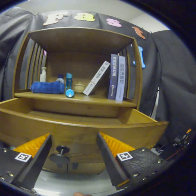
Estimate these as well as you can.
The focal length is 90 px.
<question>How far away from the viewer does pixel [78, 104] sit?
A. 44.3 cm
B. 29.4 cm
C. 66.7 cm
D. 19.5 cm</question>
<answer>A. 44.3 cm</answer>
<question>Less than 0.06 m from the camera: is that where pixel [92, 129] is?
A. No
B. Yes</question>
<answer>A. No</answer>
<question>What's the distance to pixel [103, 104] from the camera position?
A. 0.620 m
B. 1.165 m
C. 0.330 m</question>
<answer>C. 0.330 m</answer>
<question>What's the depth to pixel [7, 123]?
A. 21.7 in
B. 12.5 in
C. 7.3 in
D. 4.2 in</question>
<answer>D. 4.2 in</answer>
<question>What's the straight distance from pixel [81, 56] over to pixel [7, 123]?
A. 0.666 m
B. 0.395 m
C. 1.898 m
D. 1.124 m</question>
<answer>A. 0.666 m</answer>
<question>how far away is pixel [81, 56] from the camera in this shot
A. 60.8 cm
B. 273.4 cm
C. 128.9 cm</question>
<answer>A. 60.8 cm</answer>
